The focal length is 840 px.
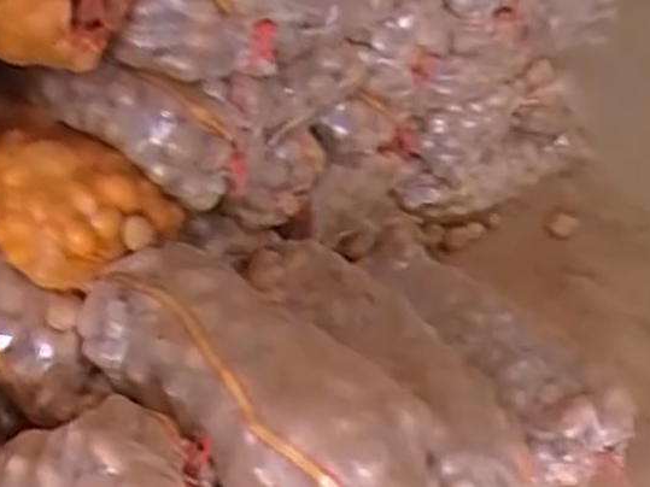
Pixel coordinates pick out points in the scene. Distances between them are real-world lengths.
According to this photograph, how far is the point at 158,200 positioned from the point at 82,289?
204 millimetres

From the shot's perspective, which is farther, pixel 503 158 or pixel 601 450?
pixel 503 158

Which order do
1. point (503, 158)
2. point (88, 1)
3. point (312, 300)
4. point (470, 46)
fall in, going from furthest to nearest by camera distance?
point (503, 158), point (470, 46), point (312, 300), point (88, 1)

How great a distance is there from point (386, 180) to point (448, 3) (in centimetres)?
44.7

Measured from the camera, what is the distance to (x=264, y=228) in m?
1.758

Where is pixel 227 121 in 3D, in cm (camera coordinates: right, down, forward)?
(-16.6, -20.8, 142.1)

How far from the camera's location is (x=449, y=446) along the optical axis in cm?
136.9

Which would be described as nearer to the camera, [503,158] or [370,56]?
[370,56]

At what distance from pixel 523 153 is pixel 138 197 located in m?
1.301

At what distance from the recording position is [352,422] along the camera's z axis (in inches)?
47.87

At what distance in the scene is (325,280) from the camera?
1647 millimetres

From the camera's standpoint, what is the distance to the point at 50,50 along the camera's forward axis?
1.196 meters

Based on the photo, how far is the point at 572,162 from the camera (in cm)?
264.7

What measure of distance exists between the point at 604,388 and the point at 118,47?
1.123m

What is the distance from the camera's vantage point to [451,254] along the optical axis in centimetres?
226.1

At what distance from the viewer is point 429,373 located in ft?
5.016

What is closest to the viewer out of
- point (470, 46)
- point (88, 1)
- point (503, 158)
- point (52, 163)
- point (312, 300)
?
point (88, 1)

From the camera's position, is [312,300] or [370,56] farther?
[370,56]

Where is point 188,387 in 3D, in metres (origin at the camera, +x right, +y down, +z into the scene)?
(-0.210, 0.222, 1.288)

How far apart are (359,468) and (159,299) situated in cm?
42.2

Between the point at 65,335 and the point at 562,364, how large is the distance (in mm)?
982

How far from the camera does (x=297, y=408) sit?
1.237m

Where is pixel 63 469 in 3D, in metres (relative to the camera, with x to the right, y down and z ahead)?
(-0.369, 0.319, 1.170)
